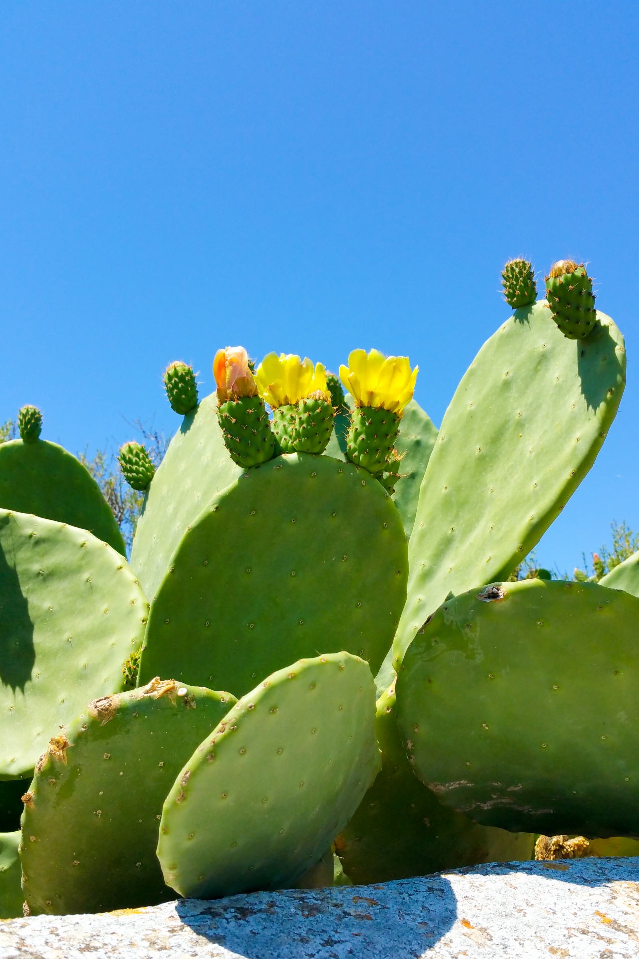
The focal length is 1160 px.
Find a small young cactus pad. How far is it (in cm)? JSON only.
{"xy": [272, 781], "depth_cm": 94.2}
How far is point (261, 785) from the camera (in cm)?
93.7
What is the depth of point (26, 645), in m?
1.392
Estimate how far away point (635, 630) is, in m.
1.085
